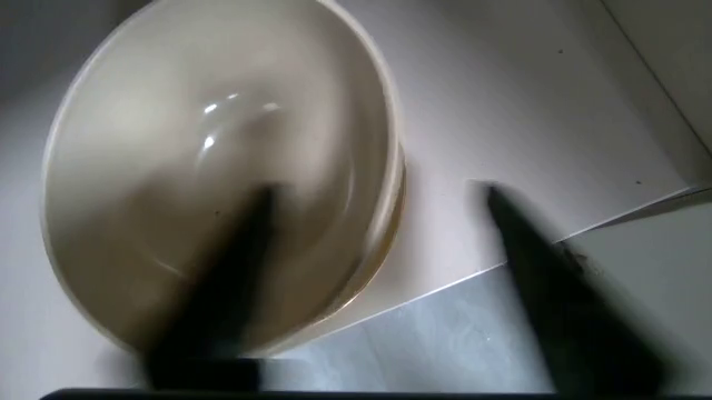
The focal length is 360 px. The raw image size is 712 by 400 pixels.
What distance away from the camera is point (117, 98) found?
0.482ft

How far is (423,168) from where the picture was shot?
198 mm

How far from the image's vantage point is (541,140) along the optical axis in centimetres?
18.8

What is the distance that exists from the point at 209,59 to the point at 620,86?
0.654 feet

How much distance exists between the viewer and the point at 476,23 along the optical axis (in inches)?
8.07

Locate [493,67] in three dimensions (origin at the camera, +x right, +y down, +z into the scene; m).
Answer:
(0.077, -0.072, 0.199)

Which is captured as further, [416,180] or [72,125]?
[416,180]

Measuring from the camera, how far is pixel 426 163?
19.8 cm

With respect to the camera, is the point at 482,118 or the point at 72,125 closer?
the point at 72,125

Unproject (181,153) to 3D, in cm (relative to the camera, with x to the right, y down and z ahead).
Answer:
(-7.8, -2.0, 16.6)

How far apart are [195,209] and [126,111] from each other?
0.162 ft

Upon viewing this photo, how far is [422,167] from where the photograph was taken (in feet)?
0.651

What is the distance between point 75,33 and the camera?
28.9 cm

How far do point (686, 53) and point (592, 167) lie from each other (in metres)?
0.071

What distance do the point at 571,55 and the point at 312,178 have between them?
0.154m

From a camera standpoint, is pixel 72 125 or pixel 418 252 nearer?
pixel 72 125

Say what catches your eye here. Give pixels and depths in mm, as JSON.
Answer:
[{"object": "stacked bowls", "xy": [211, 177], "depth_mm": 169}]

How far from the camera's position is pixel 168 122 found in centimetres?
16.0
